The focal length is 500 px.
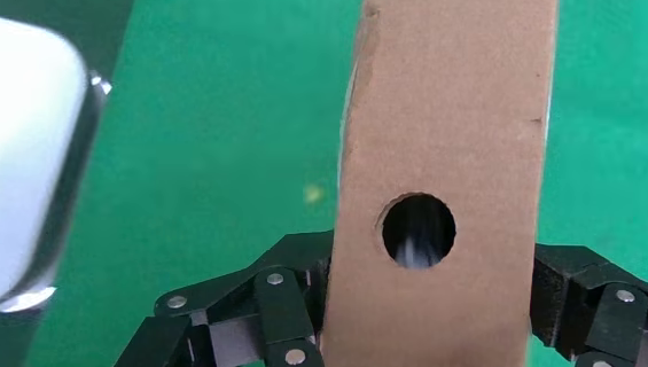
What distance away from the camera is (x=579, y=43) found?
0.472 meters

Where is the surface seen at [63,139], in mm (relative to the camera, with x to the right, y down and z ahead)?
(-220, -37, 459)

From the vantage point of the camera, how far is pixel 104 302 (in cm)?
42.5

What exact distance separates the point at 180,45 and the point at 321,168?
17.1cm

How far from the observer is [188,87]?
18.38 inches

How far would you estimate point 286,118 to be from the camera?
1.500ft

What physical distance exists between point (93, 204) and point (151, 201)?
0.047 meters

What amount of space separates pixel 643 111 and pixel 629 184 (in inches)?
3.04

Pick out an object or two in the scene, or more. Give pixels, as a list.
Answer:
- box (437,94)

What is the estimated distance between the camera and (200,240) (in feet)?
1.424

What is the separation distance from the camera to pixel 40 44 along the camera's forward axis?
1.576ft

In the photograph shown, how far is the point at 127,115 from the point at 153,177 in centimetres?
6.1

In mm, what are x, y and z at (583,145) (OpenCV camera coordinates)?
(245, -37, 446)

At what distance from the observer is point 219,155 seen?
1.479ft

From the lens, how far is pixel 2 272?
43.4cm
